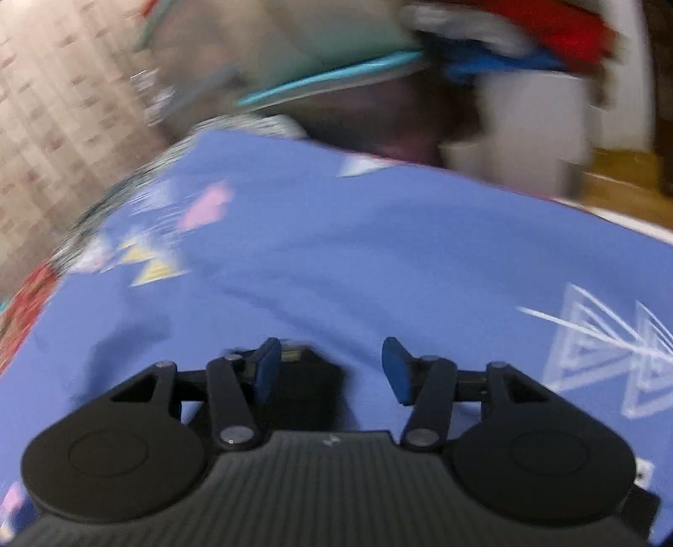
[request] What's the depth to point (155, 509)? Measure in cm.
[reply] 3.2 cm.
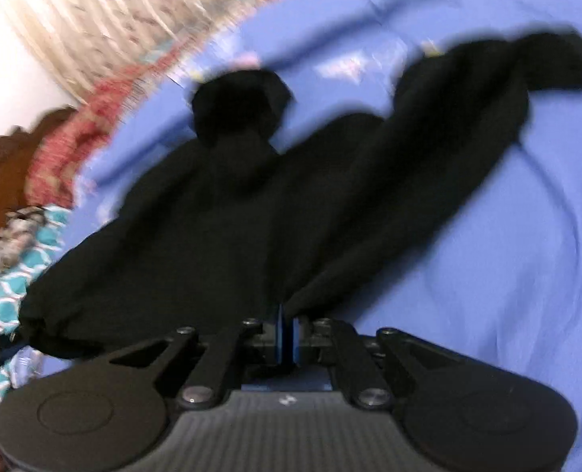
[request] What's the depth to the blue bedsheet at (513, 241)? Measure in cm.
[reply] 13.8 cm.
